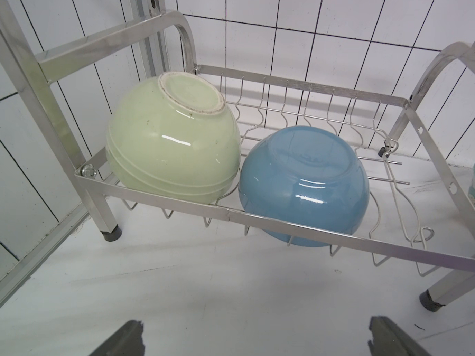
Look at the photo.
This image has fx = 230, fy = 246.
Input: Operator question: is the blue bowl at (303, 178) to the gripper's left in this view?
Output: no
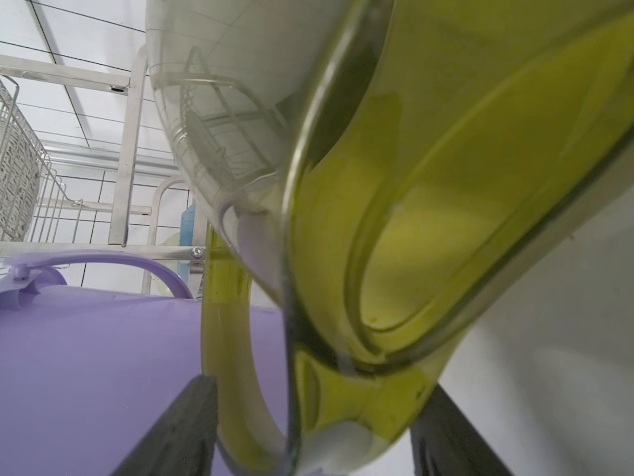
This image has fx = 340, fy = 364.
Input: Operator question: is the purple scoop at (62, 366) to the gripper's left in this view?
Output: yes
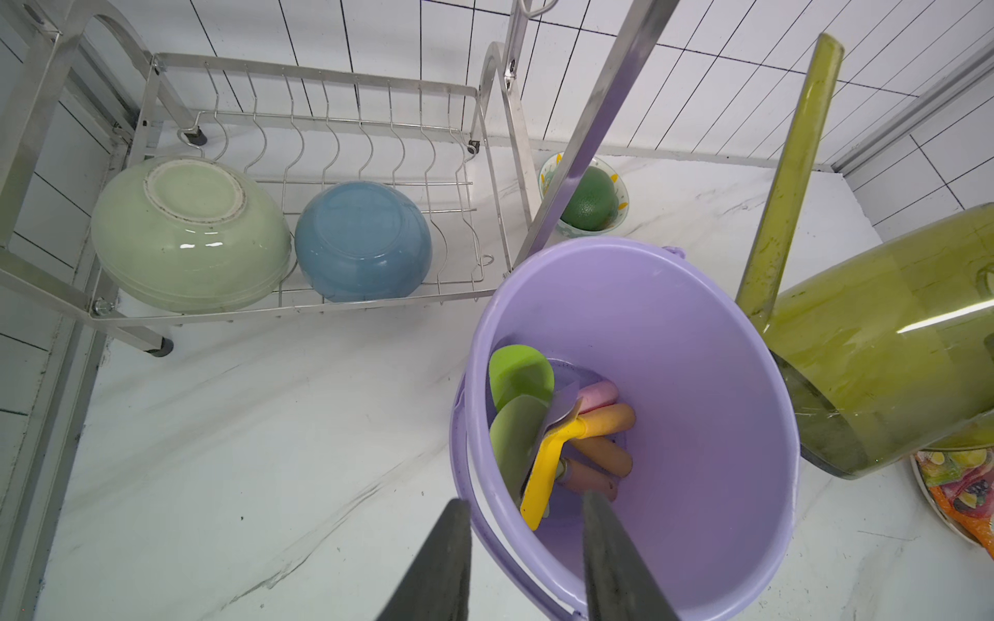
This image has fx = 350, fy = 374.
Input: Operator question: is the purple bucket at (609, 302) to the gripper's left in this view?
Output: no
